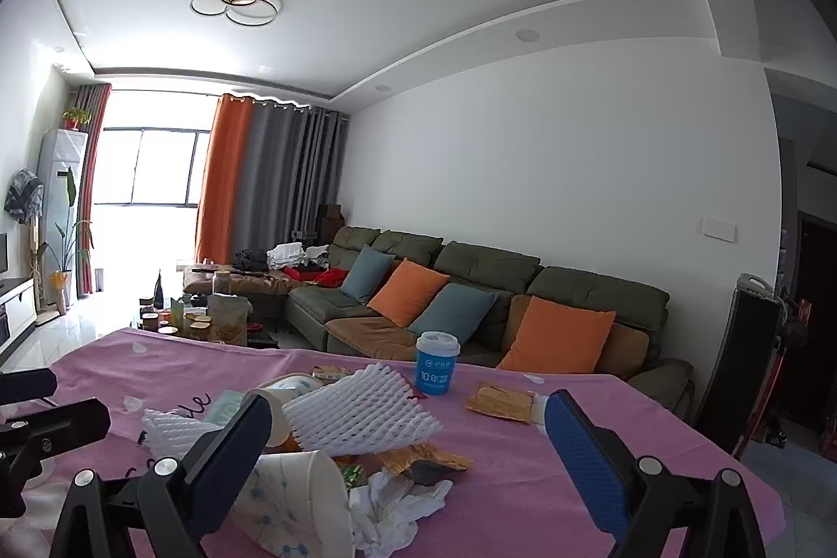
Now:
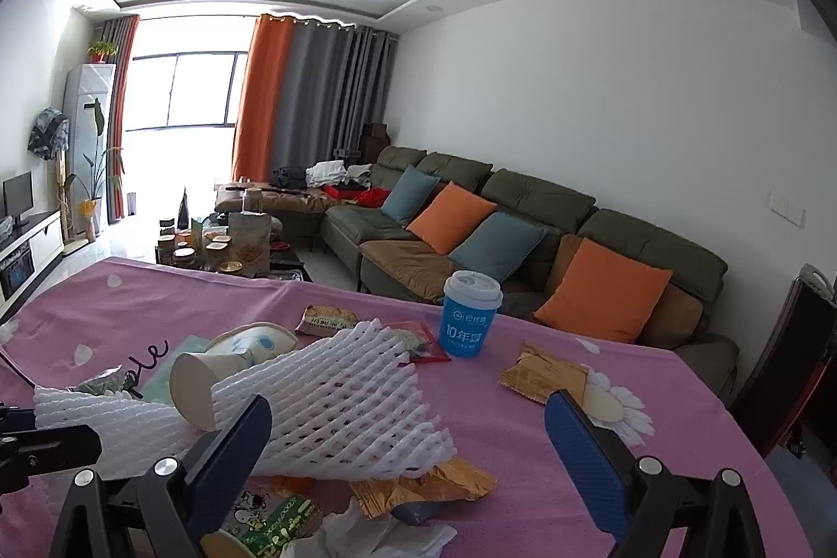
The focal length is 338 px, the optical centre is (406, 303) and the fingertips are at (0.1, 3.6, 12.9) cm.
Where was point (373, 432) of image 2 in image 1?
[391, 421]
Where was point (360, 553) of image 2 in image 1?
[393, 501]
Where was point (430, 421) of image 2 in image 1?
[424, 412]
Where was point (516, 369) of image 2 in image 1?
[476, 397]
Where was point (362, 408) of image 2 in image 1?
[382, 410]
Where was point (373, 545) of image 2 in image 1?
[400, 495]
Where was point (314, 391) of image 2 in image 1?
[350, 403]
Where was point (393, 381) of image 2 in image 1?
[397, 395]
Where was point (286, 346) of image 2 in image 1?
[316, 387]
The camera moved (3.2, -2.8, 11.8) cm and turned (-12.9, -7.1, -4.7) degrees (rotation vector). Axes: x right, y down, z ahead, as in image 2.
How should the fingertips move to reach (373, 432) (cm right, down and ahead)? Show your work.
Match in image 1: (391, 421)
Lens distortion: small
With the camera's turn undone = (391, 421) rotated by (12.9, 7.1, 4.7) degrees = (427, 341)
Parallax in y = 341 - 432 = -91 px
Pixels from centre = 341 - 303 = 38 px
Depth = (focal length * move down - pixels from centre * move ahead) / parallax = (338 * (-2.8) - 38 * 11.8) / (-91) = (-946.4 - 448.4) / (-91) = -1394.8 / (-91) = 15.3 cm
Right of the camera ≈ -1.6 cm
Down from the camera ≈ 6.2 cm
From the fingertips = (right, down, depth) - fingertips = (-1.6, 6.2, 15.3) - (0.1, 3.6, 12.9) = (-1.7, 2.6, 2.4) cm
Between the fingers? no
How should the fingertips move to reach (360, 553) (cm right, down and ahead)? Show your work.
Match in image 1: (393, 501)
Lens distortion: too large to triangulate
Depth by eye ≈ 13.0 cm
Right of the camera ≈ -2.2 cm
Down from the camera ≈ 12.2 cm
From the fingertips = (right, down, depth) - fingertips = (-2.2, 12.2, 13.0) - (0.1, 3.6, 12.9) = (-2.3, 8.6, 0.1) cm
Between the fingers? no
